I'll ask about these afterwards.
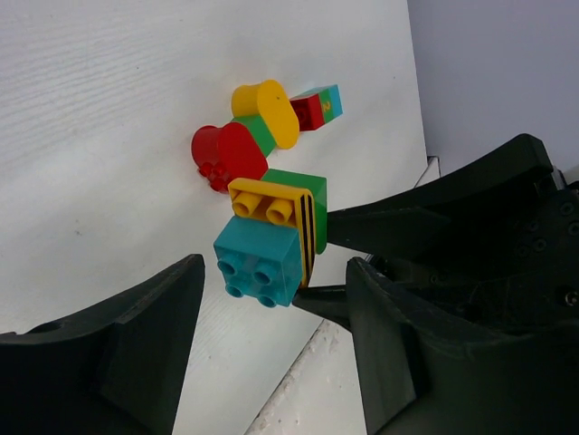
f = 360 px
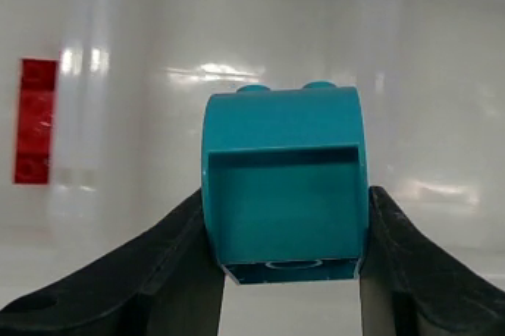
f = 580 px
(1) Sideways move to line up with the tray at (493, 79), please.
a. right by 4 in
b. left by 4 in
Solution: a
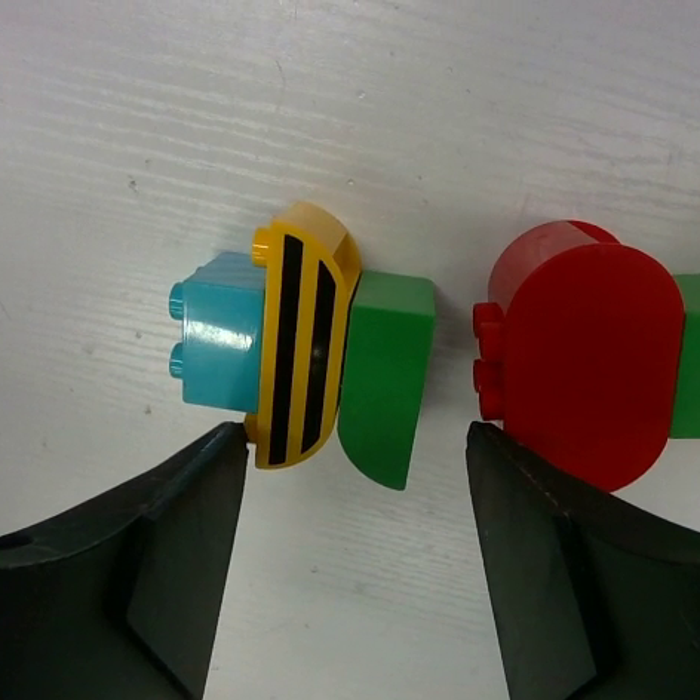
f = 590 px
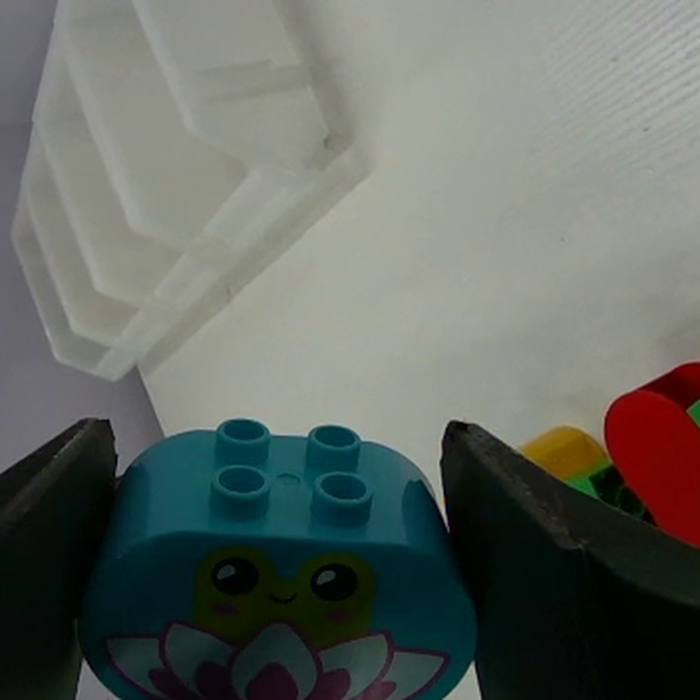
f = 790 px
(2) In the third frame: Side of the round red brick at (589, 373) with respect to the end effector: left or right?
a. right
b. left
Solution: a
